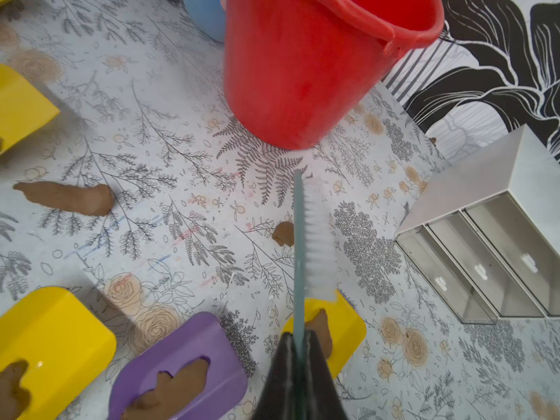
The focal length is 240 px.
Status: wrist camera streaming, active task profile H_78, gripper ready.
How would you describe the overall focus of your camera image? Slightly soft
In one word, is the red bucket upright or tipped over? Upright
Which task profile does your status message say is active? H_78
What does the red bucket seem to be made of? It seems to be made of plastic.
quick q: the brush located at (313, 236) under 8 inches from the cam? yes
